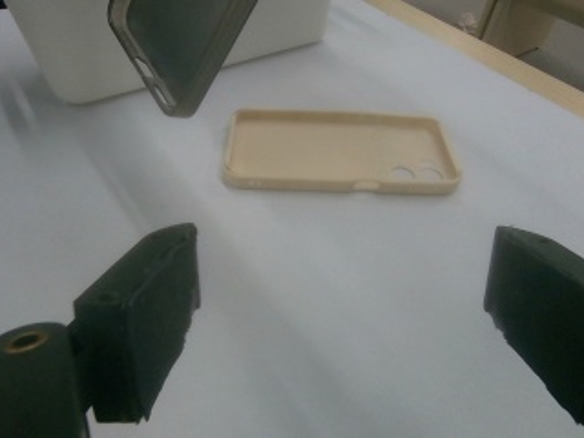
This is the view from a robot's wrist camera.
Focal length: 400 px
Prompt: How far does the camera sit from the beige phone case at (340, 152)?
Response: 0.298 m.

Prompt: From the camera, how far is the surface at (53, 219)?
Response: 0.245 m.

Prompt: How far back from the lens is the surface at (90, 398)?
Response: 0.067 m.

